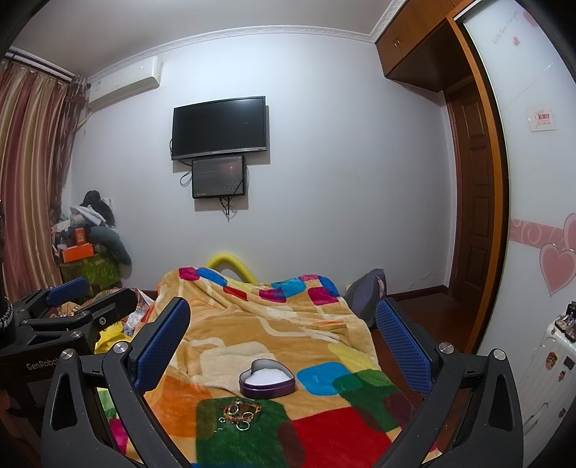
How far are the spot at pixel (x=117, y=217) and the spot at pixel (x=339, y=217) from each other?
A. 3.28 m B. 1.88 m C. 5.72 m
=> B
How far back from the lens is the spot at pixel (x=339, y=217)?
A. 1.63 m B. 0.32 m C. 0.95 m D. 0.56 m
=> A
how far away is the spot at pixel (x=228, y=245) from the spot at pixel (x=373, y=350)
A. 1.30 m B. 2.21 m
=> A
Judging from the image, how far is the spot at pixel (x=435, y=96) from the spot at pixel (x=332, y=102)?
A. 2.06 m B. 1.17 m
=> B
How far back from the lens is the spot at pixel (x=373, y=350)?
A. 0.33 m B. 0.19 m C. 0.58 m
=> C
